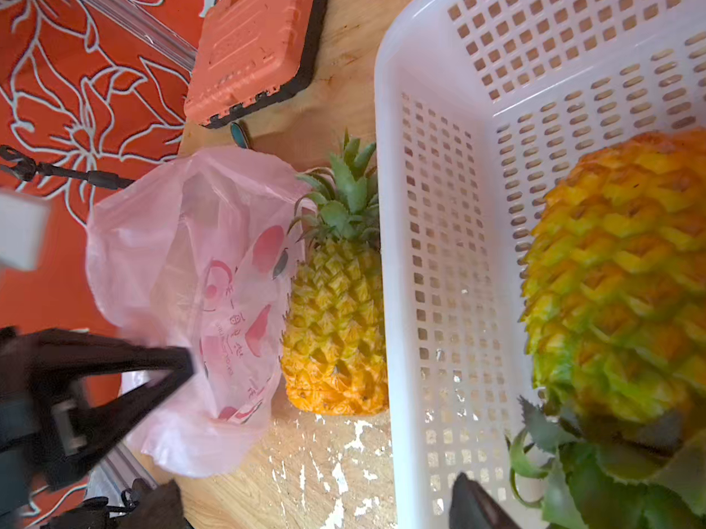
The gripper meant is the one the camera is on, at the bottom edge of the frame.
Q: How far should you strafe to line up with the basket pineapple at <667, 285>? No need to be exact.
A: Close to 13 cm to the right.
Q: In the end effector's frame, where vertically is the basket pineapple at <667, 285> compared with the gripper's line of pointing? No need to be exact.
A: 3 cm up.
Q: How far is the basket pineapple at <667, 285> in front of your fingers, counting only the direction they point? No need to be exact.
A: 6 cm.
